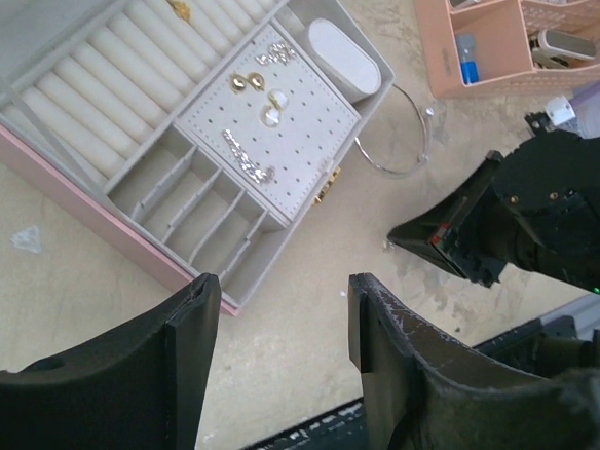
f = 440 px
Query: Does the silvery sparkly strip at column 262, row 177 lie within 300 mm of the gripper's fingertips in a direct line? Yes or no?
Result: Yes
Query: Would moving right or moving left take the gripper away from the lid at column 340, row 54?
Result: Left
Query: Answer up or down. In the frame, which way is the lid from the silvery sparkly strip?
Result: Up
